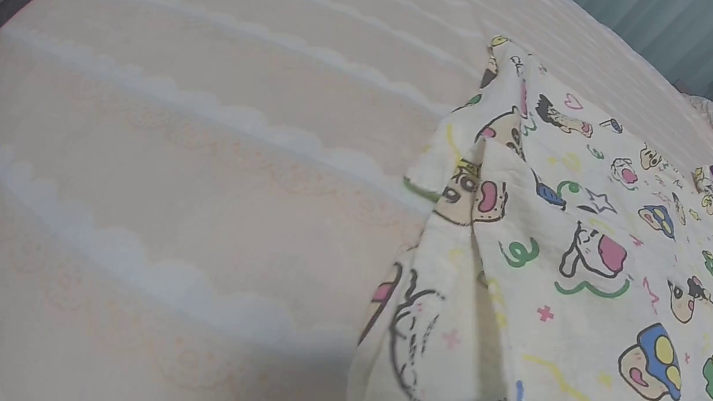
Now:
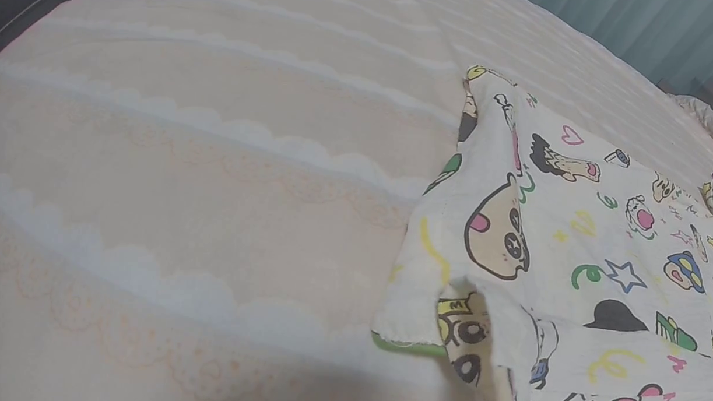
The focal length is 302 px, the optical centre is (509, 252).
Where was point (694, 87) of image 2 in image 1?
[709, 90]
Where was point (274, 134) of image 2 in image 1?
[348, 60]
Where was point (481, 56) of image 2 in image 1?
[504, 32]
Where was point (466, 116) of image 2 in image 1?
[488, 72]
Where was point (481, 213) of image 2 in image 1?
[490, 126]
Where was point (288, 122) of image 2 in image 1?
[358, 54]
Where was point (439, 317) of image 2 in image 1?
[458, 178]
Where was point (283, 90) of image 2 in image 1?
[351, 33]
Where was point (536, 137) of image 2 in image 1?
[542, 97]
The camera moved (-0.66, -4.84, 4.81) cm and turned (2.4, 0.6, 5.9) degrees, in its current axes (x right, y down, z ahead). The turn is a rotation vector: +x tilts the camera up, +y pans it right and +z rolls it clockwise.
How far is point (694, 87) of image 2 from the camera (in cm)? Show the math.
Match in image 1: (709, 90)
Lens distortion: too large to triangulate
Estimated depth ~ 153.9 cm
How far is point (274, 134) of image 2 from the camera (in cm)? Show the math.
Match in image 1: (348, 60)
Lens distortion: too large to triangulate
Estimated depth ~ 11.1 cm
